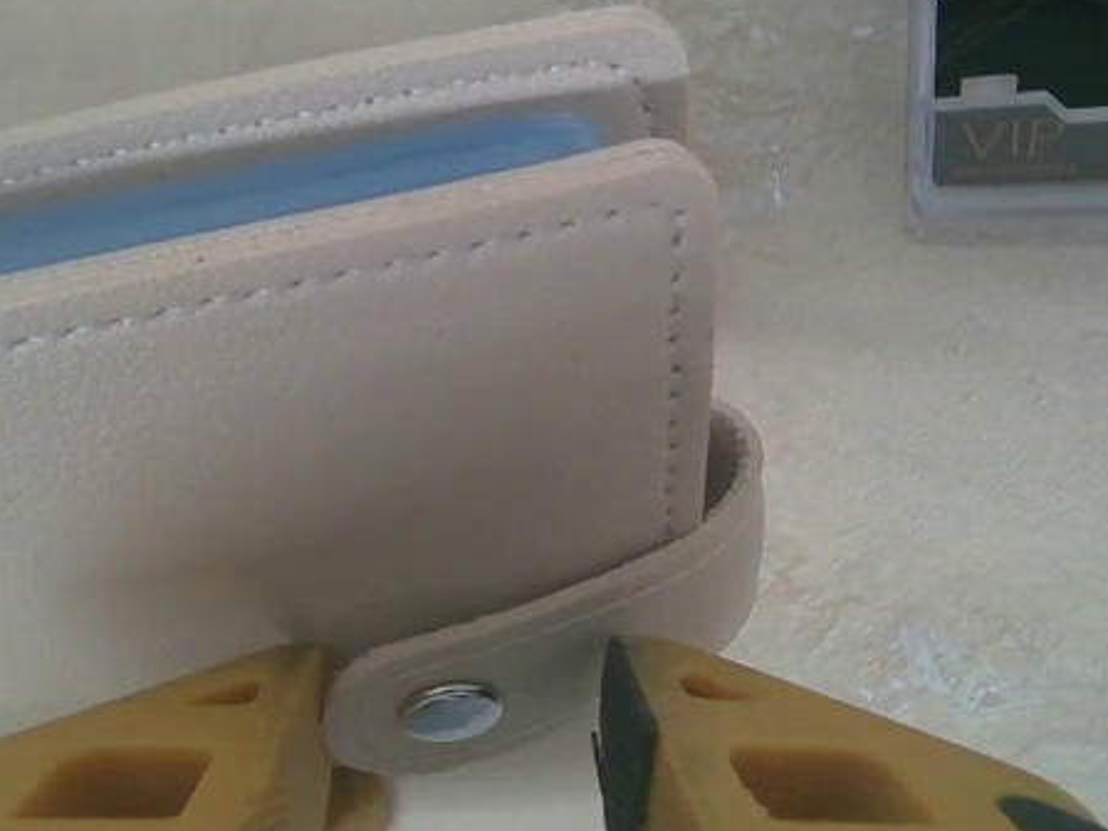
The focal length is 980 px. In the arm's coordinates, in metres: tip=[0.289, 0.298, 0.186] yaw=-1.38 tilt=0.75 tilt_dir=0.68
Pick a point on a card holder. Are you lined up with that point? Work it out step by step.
Card holder: pixel (253, 419)
Spot straight below the gripper: (473, 686)
Gap right in the picture ≈ -0.004 m
Gap up in the picture ≈ 0.023 m
Picture right, in the arm's axes = (cos(yaw), sin(yaw)) = (cos(-1.38), sin(-1.38)) = (0.190, -0.982)
Picture up, in the arm's axes = (-sin(yaw), cos(yaw)) = (0.982, 0.190)
Move = gap right · picture right + gap up · picture up = -0.004 · (0.190, -0.982) + 0.023 · (0.982, 0.190) = (0.022, 0.008) m
New position = tip + move = (0.289, 0.298) + (0.022, 0.008) = (0.311, 0.306) m
Length of the move = √(0.022² + 0.008²) = 0.023 m
Lined up (within 0.02 m)? 0.023 ≥ 0.02, so no
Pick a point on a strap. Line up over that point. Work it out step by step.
Strap: pixel (725, 535)
Spot straight below the gripper: (473, 686)
Gap right in the picture ≈ 0.024 m
Gap up in the picture ≈ 0.015 m
Picture right, in the arm's axes = (cos(yaw), sin(yaw)) = (cos(-1.38), sin(-1.38)) = (0.190, -0.982)
Picture up, in the arm's axes = (-sin(yaw), cos(yaw)) = (0.982, 0.190)
Move = gap right · picture right + gap up · picture up = 0.024 · (0.190, -0.982) + 0.015 · (0.982, 0.190) = (0.019, -0.021) m
New position = tip + move = (0.289, 0.298) + (0.019, -0.021) = (0.308, 0.277) m
Length of the move = √(0.019² + (-0.021)²) = 0.028 m
Lined up already (within 0.02 m)? 0.028 ≥ 0.02, so no
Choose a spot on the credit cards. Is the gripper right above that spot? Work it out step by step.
Credit cards: pixel (1104, 40)
Spot straight below the gripper: (473, 686)
Gap right in the picture ≈ 0.082 m
Gap up in the picture ≈ 0.108 m
Picture right, in the arm's axes = (cos(yaw), sin(yaw)) = (cos(-1.38), sin(-1.38)) = (0.190, -0.982)
Picture up, in the arm's axes = (-sin(yaw), cos(yaw)) = (0.982, 0.190)
Move = gap right · picture right + gap up · picture up = 0.082 · (0.190, -0.982) + 0.108 · (0.982, 0.190) = (0.122, -0.060) m
New position = tip + move = (0.289, 0.298) + (0.122, -0.060) = (0.411, 0.238) m
Length of the move = √(0.122² + (-0.060)²) = 0.136 m
Lined up (within 0.02 m)? 0.136 ≥ 0.02, so no
